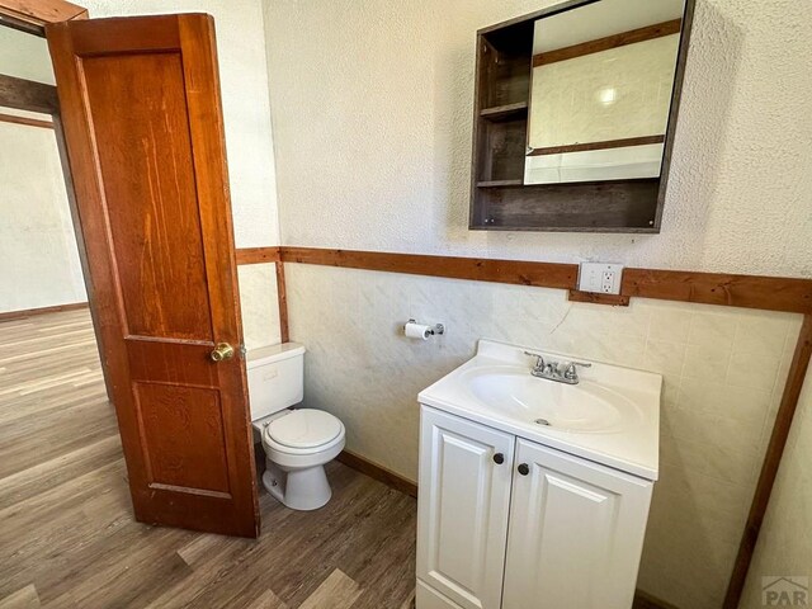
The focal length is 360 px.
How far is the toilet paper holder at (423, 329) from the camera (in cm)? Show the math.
Edges: (402, 327), (443, 333)
Actual span: about 18.8 cm
Span in pixels = sqrt((443 - 402)^2 + (333 - 327)^2) = 41 px
Depth = focal length * actual span / span in pixels = 360 * 18.8 / 41 = 165.1 cm
